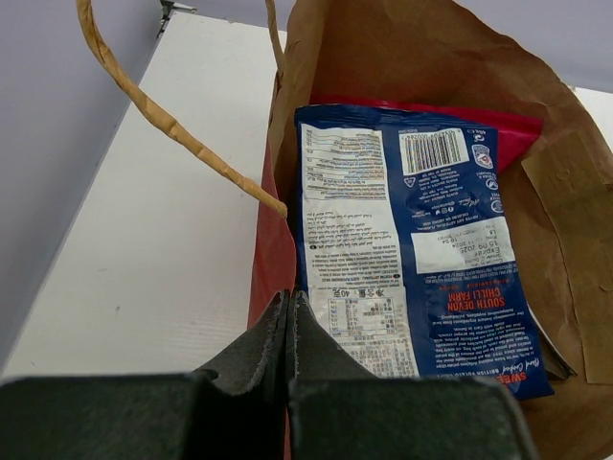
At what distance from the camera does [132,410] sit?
0.031m

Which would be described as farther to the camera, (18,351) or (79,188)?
(79,188)

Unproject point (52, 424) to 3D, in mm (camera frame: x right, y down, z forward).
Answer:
(-22, 16, 31)

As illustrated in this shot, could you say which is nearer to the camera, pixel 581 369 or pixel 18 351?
pixel 581 369

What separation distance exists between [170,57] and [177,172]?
20.7 cm

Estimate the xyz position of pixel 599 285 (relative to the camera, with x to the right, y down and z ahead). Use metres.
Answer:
(0.181, 0.033, 0.234)

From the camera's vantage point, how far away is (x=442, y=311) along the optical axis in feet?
0.678

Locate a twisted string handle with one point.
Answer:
(162, 120)

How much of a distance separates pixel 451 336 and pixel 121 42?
566 millimetres

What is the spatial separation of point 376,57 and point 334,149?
0.097 meters

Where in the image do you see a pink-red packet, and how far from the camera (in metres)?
(518, 135), 0.260 metres

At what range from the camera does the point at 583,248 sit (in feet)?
0.817

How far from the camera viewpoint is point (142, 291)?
396mm

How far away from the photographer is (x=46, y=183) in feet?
1.355

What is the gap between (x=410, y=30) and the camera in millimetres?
256

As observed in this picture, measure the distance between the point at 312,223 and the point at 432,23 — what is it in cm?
15.9

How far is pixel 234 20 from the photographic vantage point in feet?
1.937

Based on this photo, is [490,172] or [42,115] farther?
[42,115]

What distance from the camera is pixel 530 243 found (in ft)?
0.908
